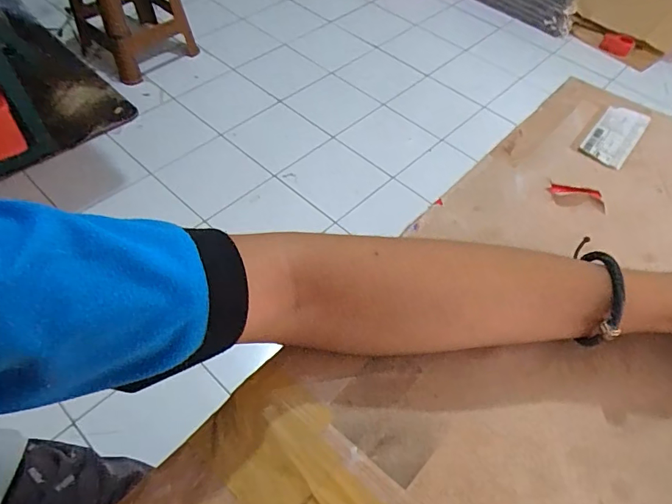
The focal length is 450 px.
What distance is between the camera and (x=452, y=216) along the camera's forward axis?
0.357 meters

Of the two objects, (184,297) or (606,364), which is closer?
(184,297)

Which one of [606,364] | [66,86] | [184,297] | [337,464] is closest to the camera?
[184,297]

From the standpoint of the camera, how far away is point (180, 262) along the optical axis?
222 millimetres

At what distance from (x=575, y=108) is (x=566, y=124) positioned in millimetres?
31

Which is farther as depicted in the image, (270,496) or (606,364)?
(606,364)

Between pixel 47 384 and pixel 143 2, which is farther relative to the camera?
pixel 143 2

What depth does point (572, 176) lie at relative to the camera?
384 mm

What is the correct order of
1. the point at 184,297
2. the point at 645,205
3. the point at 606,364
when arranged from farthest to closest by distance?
the point at 645,205 > the point at 606,364 > the point at 184,297

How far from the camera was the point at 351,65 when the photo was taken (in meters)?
2.010

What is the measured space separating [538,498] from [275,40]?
238.6 centimetres

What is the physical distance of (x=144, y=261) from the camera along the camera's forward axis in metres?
0.216

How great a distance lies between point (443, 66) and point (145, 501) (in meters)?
2.203

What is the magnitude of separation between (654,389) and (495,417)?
102mm

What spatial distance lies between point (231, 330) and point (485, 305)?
1.214ft

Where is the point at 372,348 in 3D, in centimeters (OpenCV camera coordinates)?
(2.1, 5.6, 26.4)

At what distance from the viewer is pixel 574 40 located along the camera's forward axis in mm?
2236

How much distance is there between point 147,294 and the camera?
214 mm

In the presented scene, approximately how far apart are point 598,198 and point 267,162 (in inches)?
60.85

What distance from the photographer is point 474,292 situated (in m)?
0.252

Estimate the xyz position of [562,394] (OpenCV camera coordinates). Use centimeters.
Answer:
(13.5, 8.5, 26.6)

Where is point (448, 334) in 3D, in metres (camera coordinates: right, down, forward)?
(0.064, 0.047, 0.254)

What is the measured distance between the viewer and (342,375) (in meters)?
0.275
